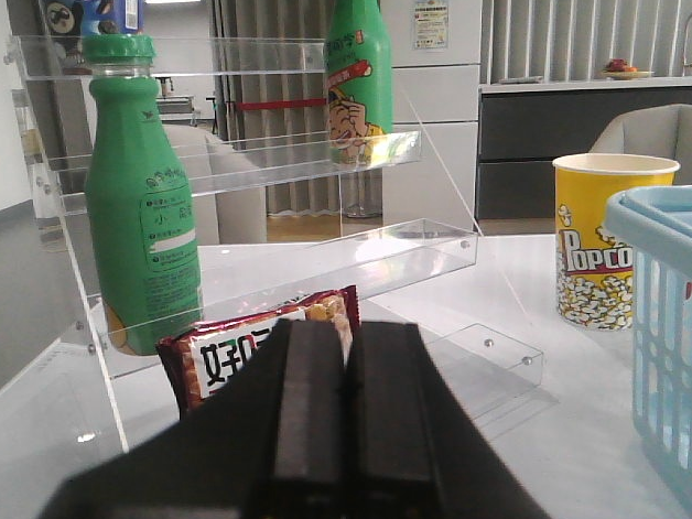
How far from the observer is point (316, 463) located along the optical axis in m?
0.07

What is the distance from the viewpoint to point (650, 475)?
387 millimetres

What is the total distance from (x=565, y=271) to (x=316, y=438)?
0.58 meters

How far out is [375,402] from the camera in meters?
0.08

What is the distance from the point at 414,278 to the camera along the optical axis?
0.49 m

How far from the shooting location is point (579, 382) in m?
0.50

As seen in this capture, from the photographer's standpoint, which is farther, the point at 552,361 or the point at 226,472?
the point at 552,361

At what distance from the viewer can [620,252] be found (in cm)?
55.5

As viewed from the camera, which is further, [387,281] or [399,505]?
[387,281]

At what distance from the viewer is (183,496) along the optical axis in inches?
2.32

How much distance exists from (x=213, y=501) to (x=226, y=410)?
0.02 metres

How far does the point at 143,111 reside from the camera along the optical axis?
0.34 m

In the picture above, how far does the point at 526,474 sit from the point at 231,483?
38.2 cm

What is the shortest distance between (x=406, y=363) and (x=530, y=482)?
0.34 meters

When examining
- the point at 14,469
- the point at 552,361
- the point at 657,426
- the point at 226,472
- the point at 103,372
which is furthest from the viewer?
the point at 552,361

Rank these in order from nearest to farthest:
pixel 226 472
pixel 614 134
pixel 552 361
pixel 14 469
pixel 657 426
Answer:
pixel 226 472 < pixel 657 426 < pixel 14 469 < pixel 552 361 < pixel 614 134

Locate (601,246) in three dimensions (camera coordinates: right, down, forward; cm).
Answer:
(26.3, -1.4, 55.9)

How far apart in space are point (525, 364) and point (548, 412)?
0.05 metres

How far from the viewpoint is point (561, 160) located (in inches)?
23.70

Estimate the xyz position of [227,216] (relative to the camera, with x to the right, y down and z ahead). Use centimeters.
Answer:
(-35.5, -12.9, 161.8)

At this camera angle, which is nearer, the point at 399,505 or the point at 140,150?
the point at 399,505

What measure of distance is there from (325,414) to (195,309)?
30.5 centimetres

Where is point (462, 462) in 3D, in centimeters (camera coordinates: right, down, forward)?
(1.5, 2.6, 7.1)
